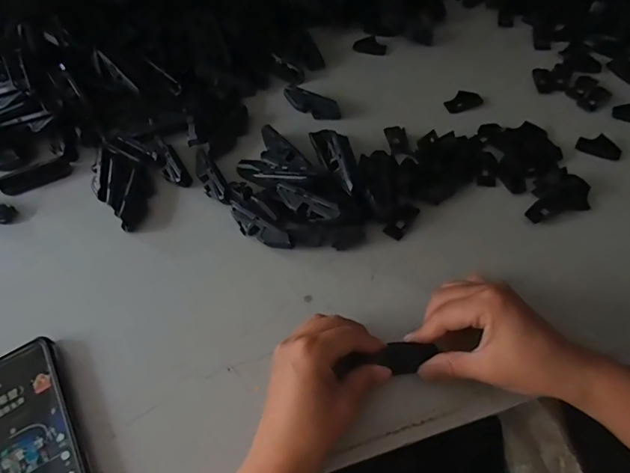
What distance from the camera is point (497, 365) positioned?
307mm

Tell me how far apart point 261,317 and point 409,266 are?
0.466 feet

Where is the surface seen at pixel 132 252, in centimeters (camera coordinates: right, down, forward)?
(-18.0, 1.6, 43.5)

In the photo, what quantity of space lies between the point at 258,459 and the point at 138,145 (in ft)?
1.15

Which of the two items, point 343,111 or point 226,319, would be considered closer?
point 226,319

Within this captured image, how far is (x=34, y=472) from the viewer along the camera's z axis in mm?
323

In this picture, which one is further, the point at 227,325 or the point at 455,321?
the point at 227,325

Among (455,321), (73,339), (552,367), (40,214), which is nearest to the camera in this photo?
(552,367)

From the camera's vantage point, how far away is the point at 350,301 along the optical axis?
39.1 centimetres

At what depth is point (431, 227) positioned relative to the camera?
0.42 meters

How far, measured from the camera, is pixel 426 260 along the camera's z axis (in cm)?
40.6

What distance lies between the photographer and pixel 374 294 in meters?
0.39

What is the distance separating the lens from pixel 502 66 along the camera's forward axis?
54.3cm

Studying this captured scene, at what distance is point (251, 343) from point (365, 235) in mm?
145

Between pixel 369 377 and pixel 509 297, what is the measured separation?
0.384 ft

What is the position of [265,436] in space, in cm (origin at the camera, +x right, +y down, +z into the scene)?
(-3.2, 13.0, 28.8)

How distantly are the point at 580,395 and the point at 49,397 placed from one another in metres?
0.39

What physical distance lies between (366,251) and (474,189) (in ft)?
0.43

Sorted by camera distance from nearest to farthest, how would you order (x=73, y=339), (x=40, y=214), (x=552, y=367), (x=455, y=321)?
(x=552, y=367)
(x=455, y=321)
(x=73, y=339)
(x=40, y=214)

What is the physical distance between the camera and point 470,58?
554 mm

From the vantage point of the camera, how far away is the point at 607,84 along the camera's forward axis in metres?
0.52

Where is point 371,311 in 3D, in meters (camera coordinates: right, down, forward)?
(0.049, 0.065, 0.385)
